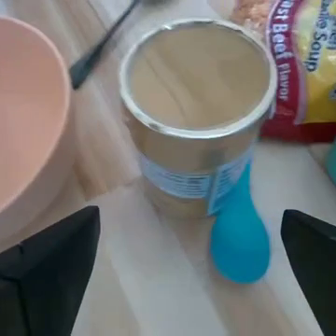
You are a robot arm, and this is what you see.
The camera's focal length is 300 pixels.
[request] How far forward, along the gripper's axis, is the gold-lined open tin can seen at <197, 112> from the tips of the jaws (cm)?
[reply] I'd say 1.5 cm.
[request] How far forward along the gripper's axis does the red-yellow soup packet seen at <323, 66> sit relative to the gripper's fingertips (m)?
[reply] 0.106 m ahead.
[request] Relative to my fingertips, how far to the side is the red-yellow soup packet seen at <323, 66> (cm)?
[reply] It's 9.0 cm right.
